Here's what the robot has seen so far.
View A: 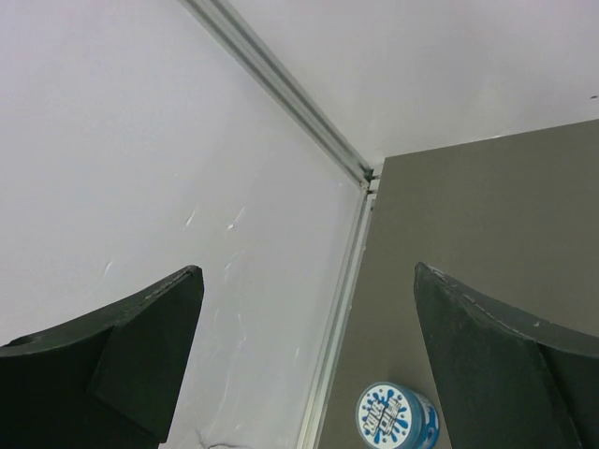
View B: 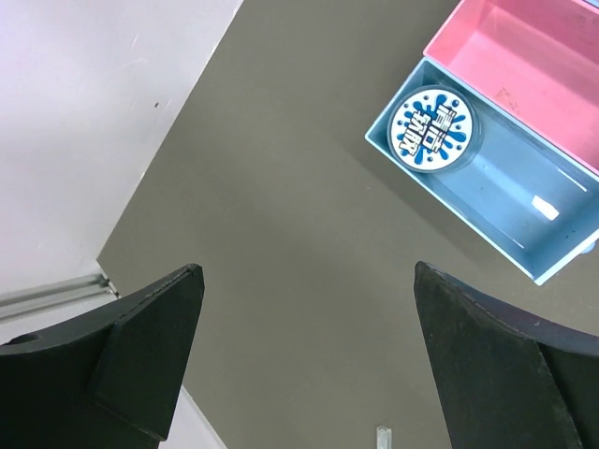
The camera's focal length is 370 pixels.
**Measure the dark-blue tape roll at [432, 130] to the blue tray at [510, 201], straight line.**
10 cm

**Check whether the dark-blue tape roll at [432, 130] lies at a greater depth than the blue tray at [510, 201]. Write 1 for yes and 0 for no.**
0

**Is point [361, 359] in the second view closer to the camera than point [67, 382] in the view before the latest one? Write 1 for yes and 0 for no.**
0

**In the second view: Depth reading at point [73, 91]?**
36 cm

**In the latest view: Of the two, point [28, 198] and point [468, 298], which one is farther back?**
Point [28, 198]

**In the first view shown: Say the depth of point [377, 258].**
55 cm

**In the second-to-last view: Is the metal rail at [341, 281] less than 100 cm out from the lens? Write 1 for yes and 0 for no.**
1

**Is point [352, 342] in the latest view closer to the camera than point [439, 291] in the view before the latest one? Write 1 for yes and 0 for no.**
0

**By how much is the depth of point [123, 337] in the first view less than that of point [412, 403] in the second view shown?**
28 cm

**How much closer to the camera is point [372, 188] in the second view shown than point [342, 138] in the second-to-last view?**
25 cm

